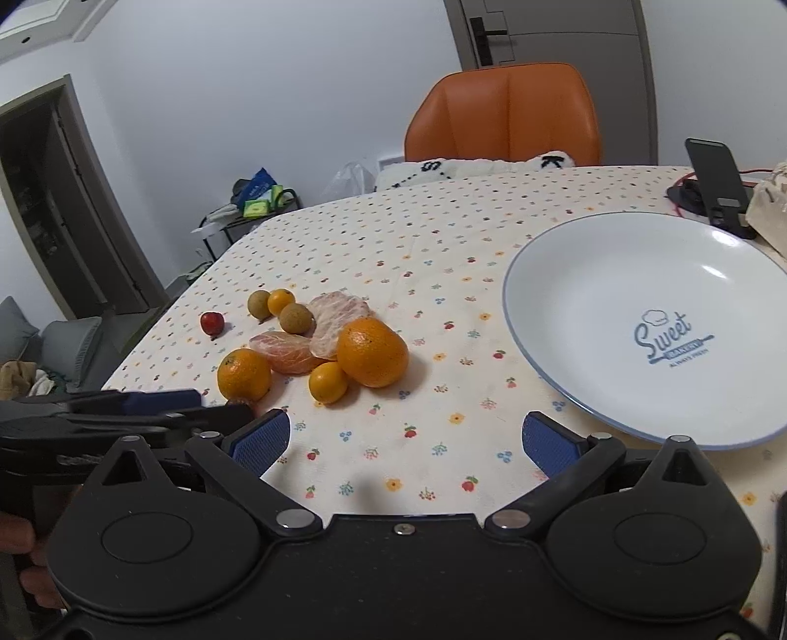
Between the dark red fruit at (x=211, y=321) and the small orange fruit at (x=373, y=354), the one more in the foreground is the small orange fruit.
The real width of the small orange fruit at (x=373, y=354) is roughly four centimetres.
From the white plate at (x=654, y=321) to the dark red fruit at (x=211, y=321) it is thirty-six centimetres.
